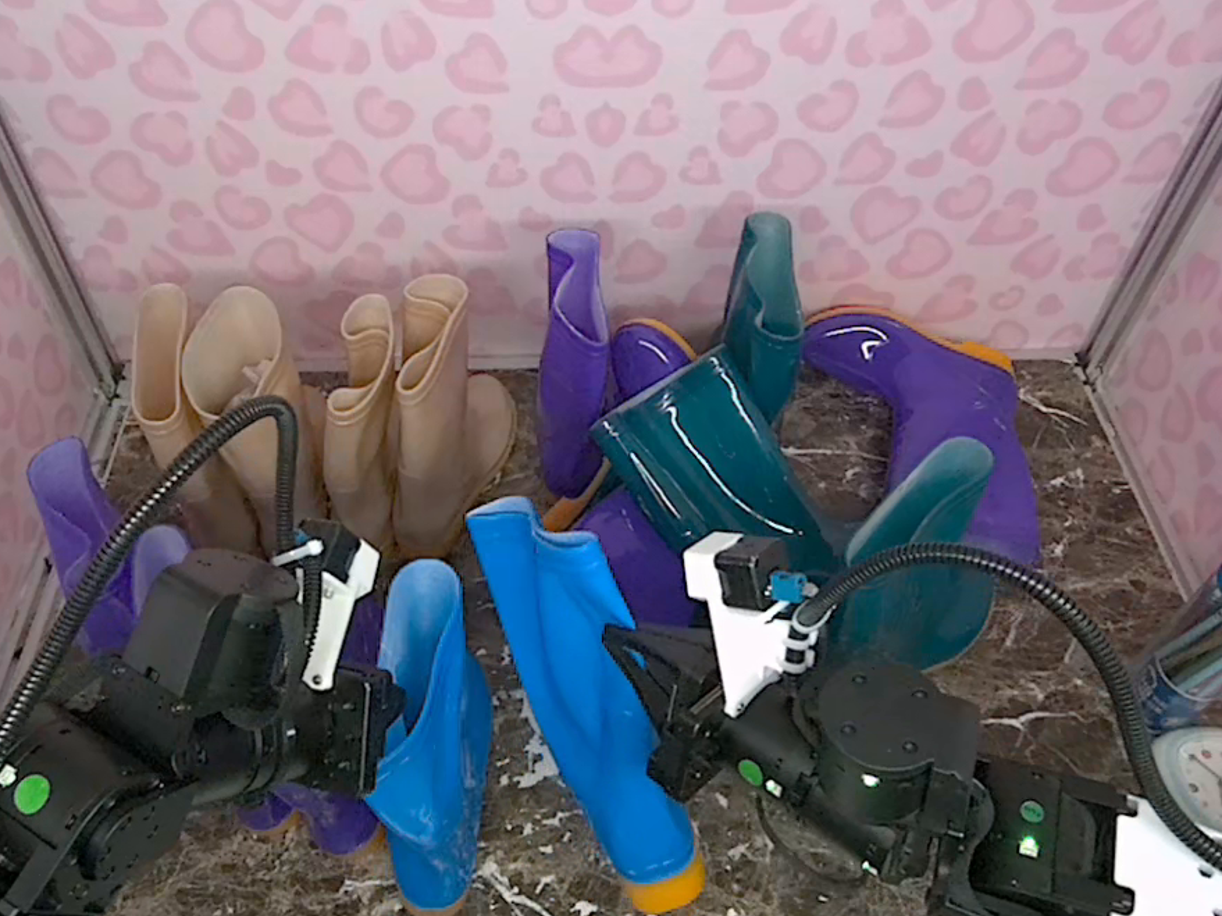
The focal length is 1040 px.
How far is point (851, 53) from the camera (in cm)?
98.5
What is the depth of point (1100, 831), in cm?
48.8
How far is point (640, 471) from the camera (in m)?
0.91
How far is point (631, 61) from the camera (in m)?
0.99
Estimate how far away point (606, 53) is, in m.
0.99
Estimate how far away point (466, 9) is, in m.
0.95
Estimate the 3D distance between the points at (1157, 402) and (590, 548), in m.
0.88
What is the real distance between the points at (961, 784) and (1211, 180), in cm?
87.1
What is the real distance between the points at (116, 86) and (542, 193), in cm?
42.9
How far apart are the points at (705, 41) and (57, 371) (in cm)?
79.8
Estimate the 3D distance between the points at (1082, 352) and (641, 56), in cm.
66.8
